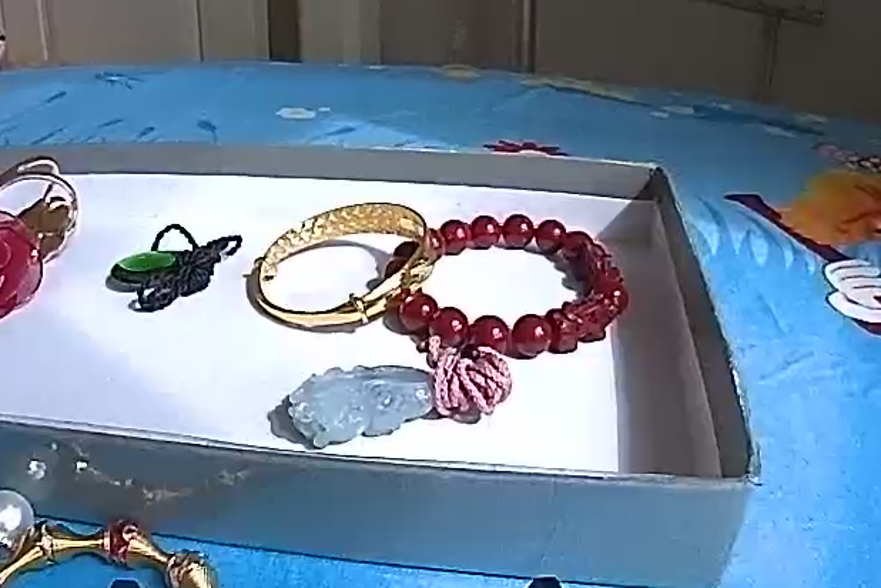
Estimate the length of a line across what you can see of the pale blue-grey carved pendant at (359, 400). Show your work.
Physical size ≈ 3.6 cm
Edge pixels: (289, 417), (429, 385)
Apparent size = √((429 − 289)² + (417 − 385)²) = 144 px
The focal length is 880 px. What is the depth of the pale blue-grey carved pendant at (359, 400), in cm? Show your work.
Depth = focal length × physical size ÷ apparent size = 880 × 3.6 ÷ 144 = 22.0 cm
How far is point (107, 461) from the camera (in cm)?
18.5
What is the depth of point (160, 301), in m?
0.28
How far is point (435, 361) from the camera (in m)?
0.23
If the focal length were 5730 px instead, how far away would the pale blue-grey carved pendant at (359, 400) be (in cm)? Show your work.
Depth = focal length × physical size ÷ apparent size = 5730 × 3.6 ÷ 144 = 143.2 cm
